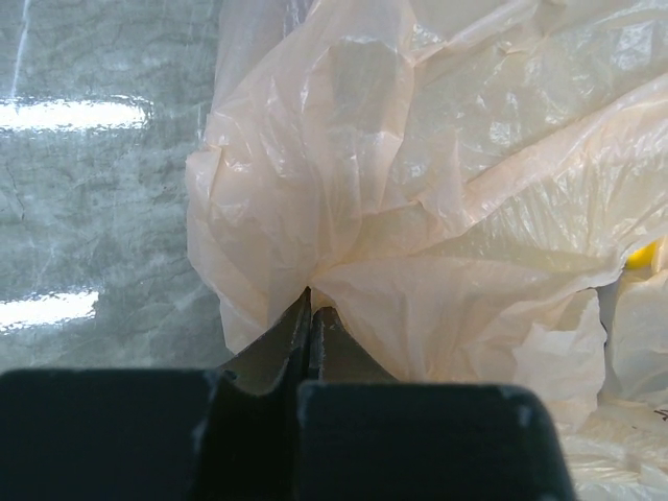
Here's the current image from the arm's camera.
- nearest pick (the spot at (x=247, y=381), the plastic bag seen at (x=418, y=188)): the spot at (x=247, y=381)
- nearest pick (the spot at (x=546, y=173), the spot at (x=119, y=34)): the spot at (x=119, y=34)
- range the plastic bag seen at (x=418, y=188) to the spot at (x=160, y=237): 12.9 centimeters
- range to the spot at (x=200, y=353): 21.1 centimeters
